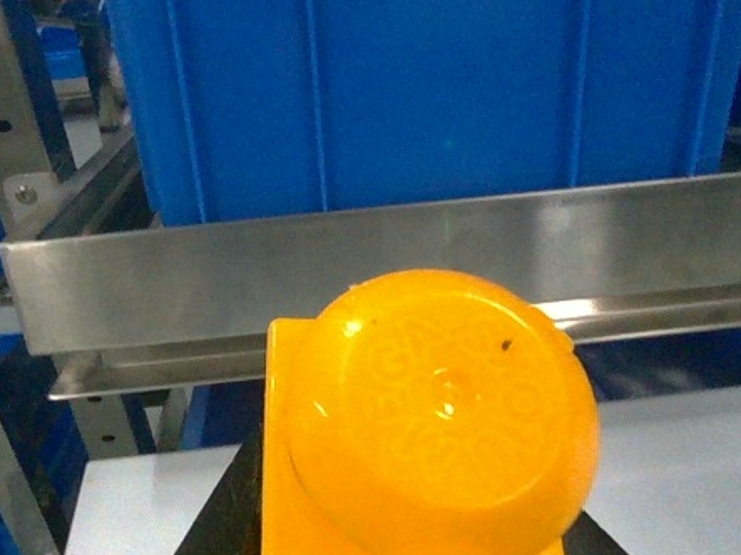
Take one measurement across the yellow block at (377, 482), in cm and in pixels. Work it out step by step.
Physical size ≈ 3.4 cm
Opposite edges: (263, 480), (591, 487)
Size in pixels = sqrt((591 - 263)^2 + (487 - 480)^2) = 328 px
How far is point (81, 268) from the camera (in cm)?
36.7
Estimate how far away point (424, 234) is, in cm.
36.6
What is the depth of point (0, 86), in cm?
44.4
